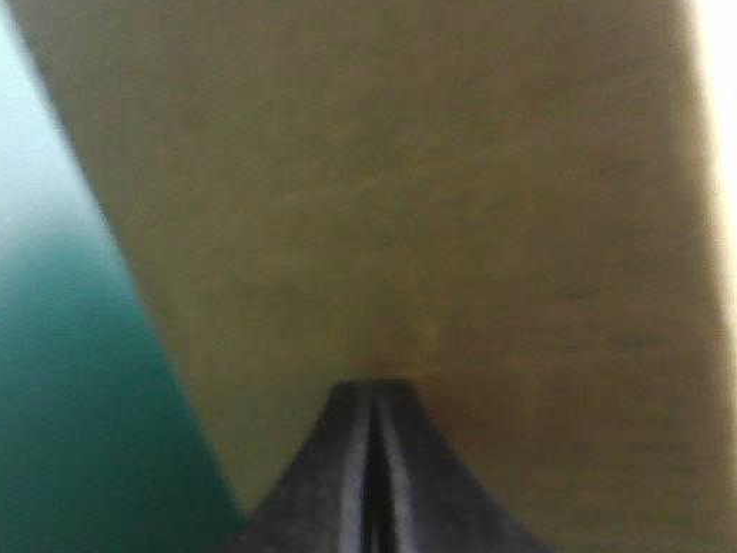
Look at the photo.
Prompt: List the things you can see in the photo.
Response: There is a large brown wood-like panel, a smooth teal surface on the left, a bright strip on the right, and dark gripper fingers at the bottom.

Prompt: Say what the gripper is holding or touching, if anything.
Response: The gripper's fingers look closed with nothing visible between them, and it's unclear whether they touch the brown panel in front of them.

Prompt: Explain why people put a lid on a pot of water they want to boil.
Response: A lid traps heat and steam, so the water boils faster and uses less energy.

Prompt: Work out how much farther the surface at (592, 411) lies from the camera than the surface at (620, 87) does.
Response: It's 2.2cm farther away.

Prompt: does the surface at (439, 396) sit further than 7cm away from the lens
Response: Yes

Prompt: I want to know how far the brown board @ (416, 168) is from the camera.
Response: It's 11.2cm away.

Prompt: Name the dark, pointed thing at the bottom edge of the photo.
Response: The gripper's fingers

